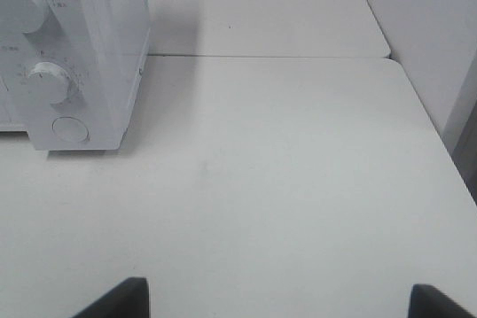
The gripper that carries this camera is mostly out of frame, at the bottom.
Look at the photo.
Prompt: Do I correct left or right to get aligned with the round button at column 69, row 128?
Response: left

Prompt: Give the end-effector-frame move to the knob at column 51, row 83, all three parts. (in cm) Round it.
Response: 21 left, 2 up and 34 forward

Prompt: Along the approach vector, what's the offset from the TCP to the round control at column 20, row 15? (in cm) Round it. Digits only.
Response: 31

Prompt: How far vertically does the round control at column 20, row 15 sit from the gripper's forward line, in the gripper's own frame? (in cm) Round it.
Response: 8 up

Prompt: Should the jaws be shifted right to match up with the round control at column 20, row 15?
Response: nope

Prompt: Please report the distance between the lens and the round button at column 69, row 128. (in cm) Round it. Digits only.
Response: 48

